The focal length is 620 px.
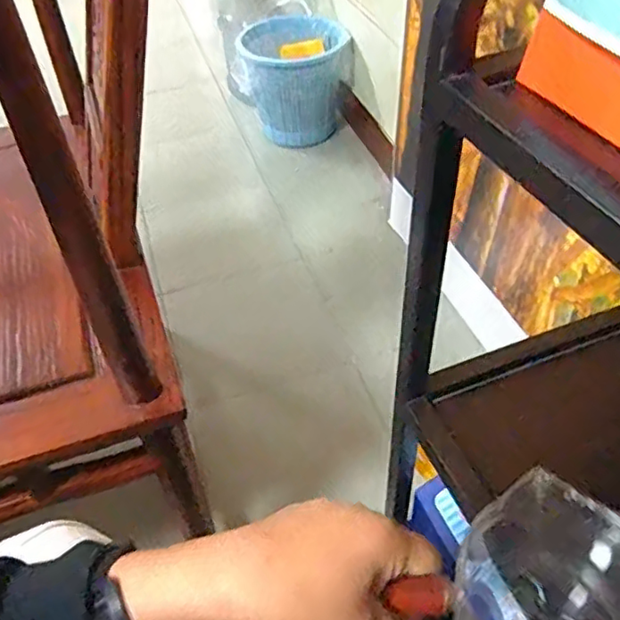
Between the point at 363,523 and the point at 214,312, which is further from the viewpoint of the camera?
the point at 214,312

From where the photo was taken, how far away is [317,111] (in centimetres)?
158.0

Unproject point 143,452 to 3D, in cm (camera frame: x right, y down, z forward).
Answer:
(-15.8, 13.6, 58.8)

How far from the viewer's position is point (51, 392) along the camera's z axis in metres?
0.541

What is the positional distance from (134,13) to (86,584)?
1.331 feet

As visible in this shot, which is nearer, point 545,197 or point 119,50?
point 545,197

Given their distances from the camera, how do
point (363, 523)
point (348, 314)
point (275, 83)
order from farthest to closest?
1. point (275, 83)
2. point (348, 314)
3. point (363, 523)

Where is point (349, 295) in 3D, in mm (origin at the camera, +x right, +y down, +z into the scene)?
(84, -31, 1331)

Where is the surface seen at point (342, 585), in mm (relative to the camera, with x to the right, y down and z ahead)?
(16, 135, 304)

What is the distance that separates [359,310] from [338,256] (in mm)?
147

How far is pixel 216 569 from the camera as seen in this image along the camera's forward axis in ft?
0.976

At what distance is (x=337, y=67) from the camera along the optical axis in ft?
4.943

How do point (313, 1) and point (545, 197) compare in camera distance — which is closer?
point (545, 197)

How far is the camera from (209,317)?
1315mm

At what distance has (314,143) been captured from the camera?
5.406ft

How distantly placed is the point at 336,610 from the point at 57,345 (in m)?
0.376

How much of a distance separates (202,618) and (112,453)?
32.9cm

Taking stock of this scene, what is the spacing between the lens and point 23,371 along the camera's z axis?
1.809ft

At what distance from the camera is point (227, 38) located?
1650 mm

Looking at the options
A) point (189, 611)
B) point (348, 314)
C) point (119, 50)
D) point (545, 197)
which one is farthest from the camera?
point (348, 314)

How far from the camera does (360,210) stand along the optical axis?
1.380 meters

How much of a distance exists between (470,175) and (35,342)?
28.51 inches

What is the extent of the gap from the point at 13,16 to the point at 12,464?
0.339 metres
